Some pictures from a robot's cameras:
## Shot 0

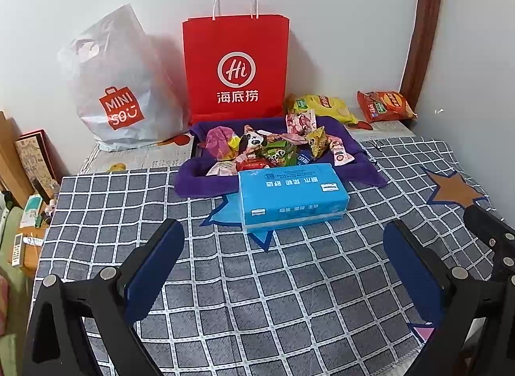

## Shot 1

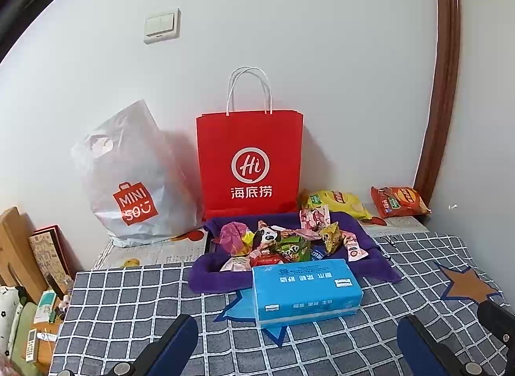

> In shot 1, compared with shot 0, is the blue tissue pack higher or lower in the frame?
lower
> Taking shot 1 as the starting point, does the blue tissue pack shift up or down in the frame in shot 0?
up
